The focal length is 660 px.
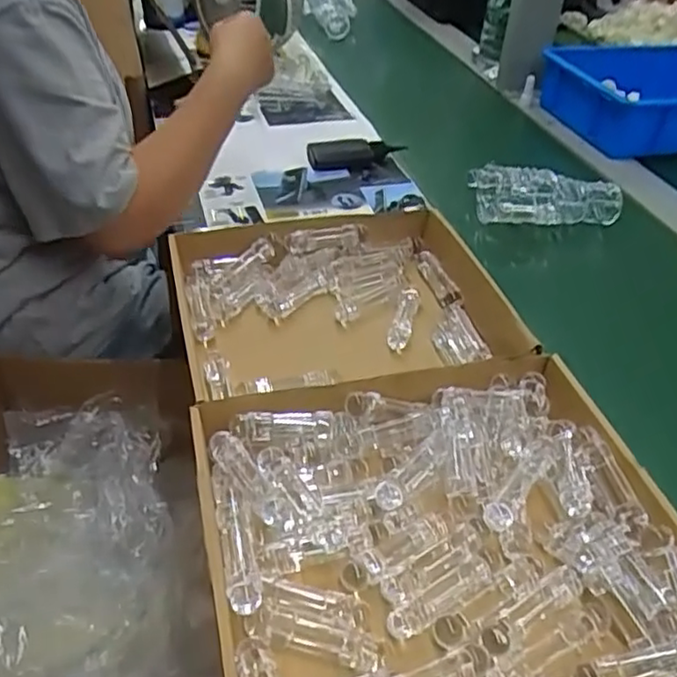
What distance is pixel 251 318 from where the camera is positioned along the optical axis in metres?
0.687

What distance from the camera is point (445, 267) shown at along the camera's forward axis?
751 millimetres

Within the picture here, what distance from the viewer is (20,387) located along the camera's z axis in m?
0.797

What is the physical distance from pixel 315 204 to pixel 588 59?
0.692m

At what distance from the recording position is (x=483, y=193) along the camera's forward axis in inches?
36.02

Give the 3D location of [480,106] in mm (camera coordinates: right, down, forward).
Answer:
(282, -457, 1350)

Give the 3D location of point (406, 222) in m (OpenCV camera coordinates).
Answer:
(0.078, -0.131, 0.768)

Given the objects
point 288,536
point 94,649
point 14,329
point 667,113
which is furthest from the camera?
point 667,113

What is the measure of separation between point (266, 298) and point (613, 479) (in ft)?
1.221

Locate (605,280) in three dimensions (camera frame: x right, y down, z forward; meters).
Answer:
(0.347, -0.075, 0.867)

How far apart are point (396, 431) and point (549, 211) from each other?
455 millimetres

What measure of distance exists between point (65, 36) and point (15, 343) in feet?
1.256

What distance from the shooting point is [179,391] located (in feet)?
2.678

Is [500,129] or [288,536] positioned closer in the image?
[288,536]

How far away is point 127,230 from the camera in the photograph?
0.710 meters

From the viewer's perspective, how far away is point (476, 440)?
20.75 inches

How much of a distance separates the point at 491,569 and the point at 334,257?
41.6 cm

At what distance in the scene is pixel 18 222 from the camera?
745 mm

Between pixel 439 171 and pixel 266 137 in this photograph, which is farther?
pixel 439 171

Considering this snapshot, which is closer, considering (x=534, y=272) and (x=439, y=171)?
(x=534, y=272)

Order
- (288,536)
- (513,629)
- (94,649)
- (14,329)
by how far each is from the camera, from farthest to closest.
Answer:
(14,329), (94,649), (288,536), (513,629)

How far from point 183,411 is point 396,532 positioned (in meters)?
0.430

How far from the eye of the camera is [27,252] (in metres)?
0.796
